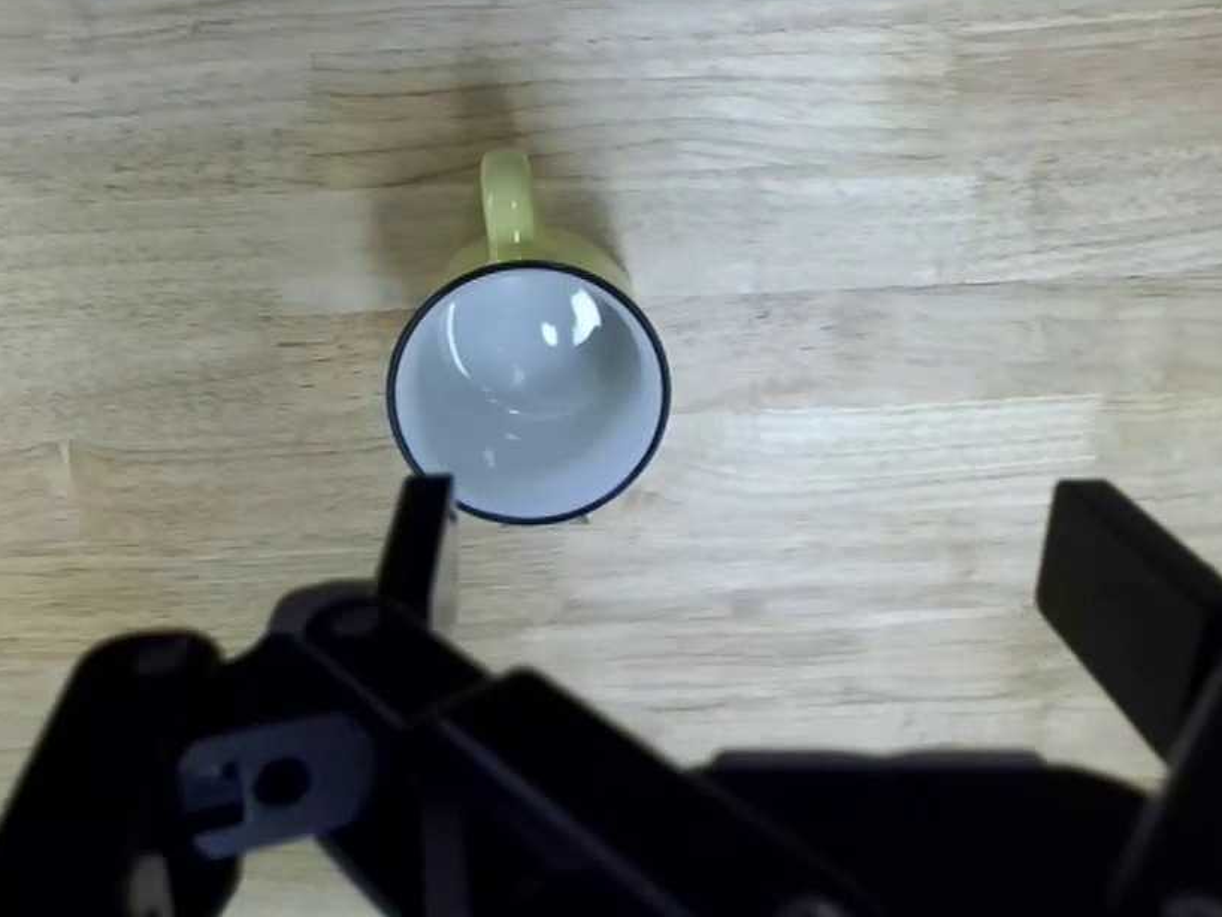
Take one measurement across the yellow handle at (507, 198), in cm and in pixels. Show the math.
Real span ≈ 3.7 cm
Opposite edges: (503, 150), (513, 259)
Span in pixels = √((513 − 503)² + (259 − 150)²) = 109 px
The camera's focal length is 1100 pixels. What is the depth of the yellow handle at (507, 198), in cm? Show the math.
Depth = focal length × real span ÷ span in pixels = 1100 × 3.7 ÷ 109 = 37.3 cm
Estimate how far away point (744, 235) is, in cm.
43.7
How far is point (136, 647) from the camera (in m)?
0.107
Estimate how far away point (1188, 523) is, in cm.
48.4
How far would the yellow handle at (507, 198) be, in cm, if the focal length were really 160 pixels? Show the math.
Depth = focal length × real span ÷ span in pixels = 160 × 3.7 ÷ 109 = 5.4 cm
